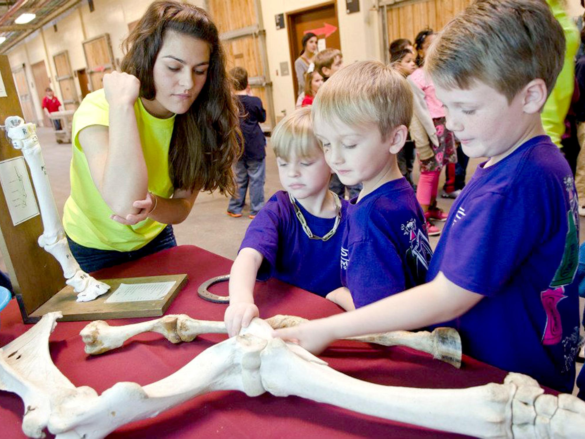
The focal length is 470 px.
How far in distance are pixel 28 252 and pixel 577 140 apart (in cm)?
404

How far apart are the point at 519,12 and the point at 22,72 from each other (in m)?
24.9

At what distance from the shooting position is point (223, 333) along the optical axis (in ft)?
3.54

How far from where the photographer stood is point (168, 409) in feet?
2.73

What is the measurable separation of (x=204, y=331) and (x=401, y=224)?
51 centimetres

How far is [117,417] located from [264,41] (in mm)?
8531

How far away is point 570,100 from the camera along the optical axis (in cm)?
313

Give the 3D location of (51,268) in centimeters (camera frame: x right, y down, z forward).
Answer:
(-73, 15, 141)

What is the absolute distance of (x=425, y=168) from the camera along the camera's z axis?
146 inches

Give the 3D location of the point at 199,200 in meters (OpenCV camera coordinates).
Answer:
(-1.11, -0.23, 5.59)

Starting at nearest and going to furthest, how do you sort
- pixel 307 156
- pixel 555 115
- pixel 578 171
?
pixel 307 156, pixel 555 115, pixel 578 171

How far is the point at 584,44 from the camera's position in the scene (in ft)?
12.2

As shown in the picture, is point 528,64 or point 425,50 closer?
point 528,64

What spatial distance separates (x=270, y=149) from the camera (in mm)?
8474

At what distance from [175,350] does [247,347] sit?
271 millimetres

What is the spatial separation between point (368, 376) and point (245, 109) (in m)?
3.71

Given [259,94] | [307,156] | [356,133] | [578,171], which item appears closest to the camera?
[356,133]

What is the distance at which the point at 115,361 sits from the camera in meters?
1.03

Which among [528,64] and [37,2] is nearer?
[528,64]

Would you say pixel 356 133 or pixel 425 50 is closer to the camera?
pixel 356 133

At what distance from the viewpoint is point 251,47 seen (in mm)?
8854

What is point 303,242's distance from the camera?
55.6 inches

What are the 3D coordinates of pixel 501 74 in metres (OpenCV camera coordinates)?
(0.36, -0.25, 0.80)
